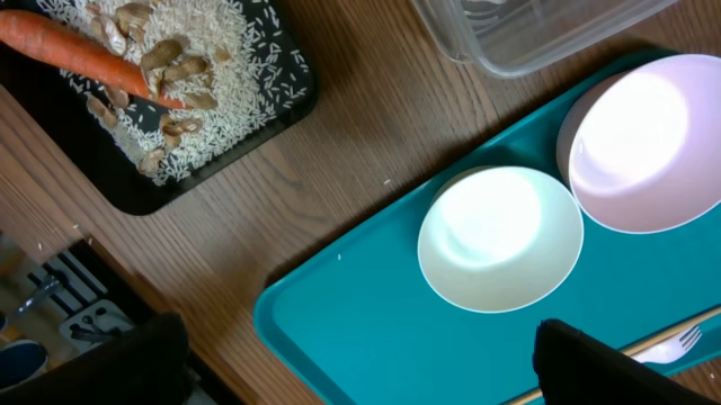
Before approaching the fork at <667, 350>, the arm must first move 11.6 inches right and 8.2 inches down.
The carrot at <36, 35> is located 11.9 inches from the end effector's fingertips.
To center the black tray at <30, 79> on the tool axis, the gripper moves 9.8 inches left and 1.4 inches up.
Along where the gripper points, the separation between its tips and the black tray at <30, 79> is 8.4 inches.
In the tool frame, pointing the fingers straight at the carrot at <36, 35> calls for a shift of 8.6 inches left and 2.6 inches up.
